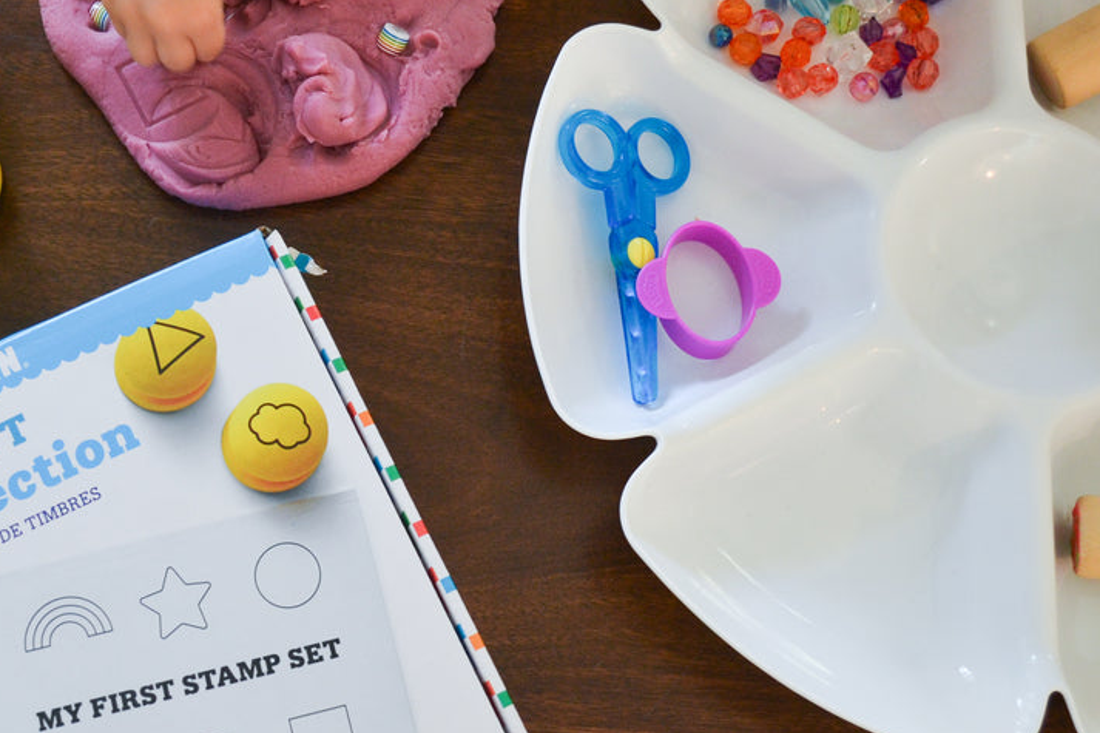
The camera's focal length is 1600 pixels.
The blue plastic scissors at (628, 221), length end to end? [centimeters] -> 11.9 centimeters
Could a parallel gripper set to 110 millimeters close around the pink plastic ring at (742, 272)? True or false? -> true
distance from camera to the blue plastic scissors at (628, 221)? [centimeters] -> 65.2 centimeters
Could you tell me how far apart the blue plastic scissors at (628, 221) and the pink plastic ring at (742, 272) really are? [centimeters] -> 5.1 centimeters
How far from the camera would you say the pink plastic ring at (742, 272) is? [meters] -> 0.651 meters
